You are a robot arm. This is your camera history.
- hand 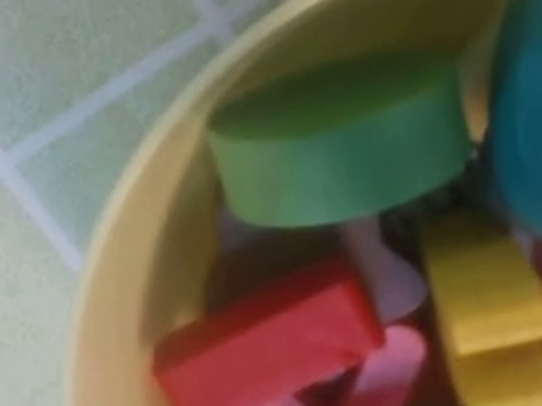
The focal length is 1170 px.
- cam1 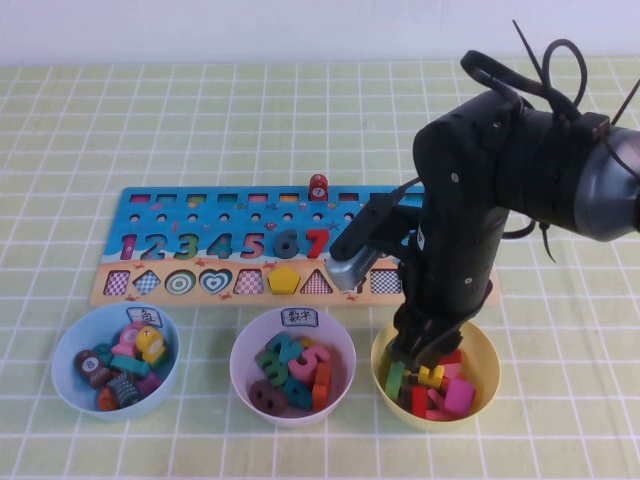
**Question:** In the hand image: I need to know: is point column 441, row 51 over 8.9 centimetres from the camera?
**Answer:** Yes.

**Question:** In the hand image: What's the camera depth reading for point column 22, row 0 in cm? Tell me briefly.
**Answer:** Point column 22, row 0 sits about 17.5 centimetres away.

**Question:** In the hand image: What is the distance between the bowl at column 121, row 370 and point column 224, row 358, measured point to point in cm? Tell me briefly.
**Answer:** roughly 1.5 centimetres

